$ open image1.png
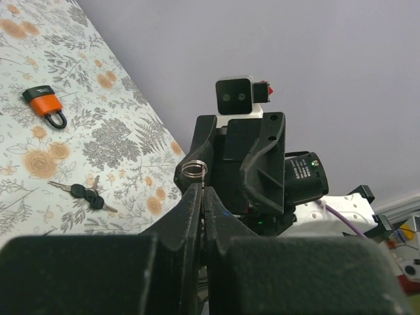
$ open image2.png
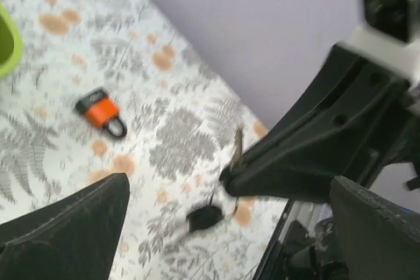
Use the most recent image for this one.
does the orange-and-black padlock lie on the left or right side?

Left

